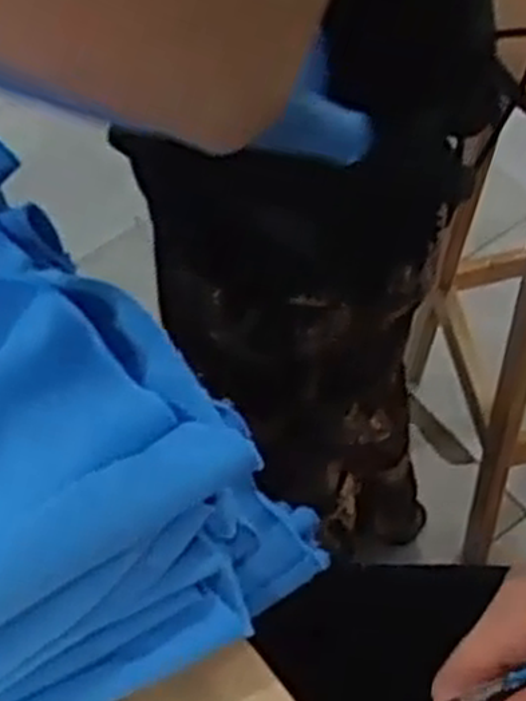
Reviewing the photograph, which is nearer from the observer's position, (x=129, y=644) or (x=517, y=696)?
(x=517, y=696)

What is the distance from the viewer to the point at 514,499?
1376 mm

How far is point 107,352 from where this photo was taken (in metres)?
0.494

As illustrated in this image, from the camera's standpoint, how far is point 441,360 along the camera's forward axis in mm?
1446

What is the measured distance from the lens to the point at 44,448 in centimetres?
47.4

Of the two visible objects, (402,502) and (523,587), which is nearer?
(523,587)

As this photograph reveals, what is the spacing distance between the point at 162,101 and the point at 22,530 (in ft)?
0.674

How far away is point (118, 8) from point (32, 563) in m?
0.240

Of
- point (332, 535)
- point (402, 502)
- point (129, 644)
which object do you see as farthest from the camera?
point (402, 502)

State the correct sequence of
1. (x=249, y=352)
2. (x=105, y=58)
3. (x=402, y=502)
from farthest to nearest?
(x=402, y=502) > (x=249, y=352) > (x=105, y=58)

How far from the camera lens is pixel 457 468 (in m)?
1.416

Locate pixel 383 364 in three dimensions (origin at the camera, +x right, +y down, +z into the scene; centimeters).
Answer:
(9.3, 1.1, 79.6)

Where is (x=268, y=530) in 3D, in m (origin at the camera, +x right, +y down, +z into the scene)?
(0.003, 0.092, 0.522)

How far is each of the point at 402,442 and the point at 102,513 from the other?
0.764 meters

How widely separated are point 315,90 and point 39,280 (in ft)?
0.518

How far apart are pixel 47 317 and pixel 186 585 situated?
0.455 feet

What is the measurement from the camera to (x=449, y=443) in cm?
143.3

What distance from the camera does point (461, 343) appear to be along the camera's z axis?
1.346 meters

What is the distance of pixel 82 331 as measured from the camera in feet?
1.625

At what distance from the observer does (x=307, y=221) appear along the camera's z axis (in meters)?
0.688

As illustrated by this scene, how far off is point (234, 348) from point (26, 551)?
11.57 inches

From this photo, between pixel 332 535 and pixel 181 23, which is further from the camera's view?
pixel 332 535

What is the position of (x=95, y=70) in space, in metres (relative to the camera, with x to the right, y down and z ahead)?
(-0.050, -0.084, 0.336)
